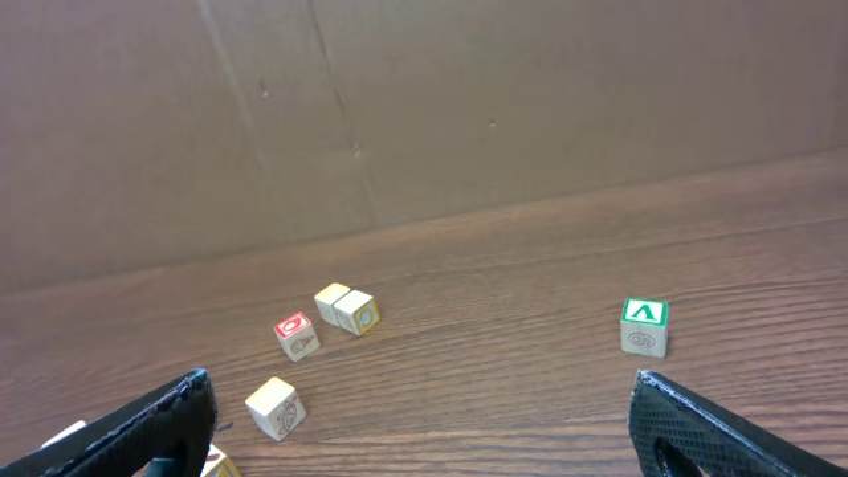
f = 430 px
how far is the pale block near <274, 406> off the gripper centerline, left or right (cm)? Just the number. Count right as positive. -11.1
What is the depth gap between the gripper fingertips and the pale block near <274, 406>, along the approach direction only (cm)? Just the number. 16.9
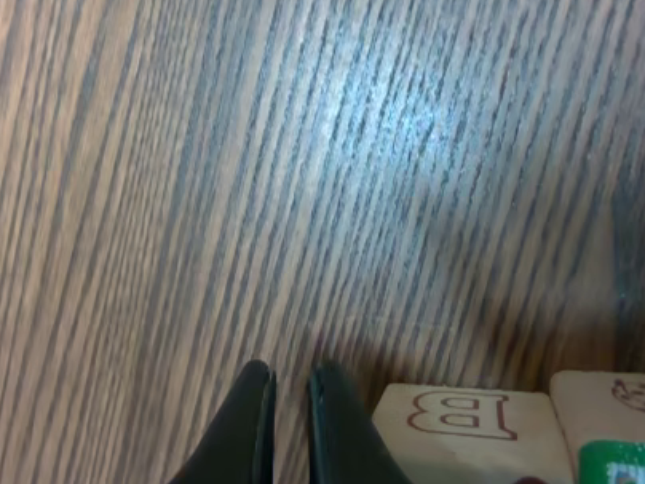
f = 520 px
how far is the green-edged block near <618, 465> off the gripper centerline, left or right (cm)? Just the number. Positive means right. 4.3
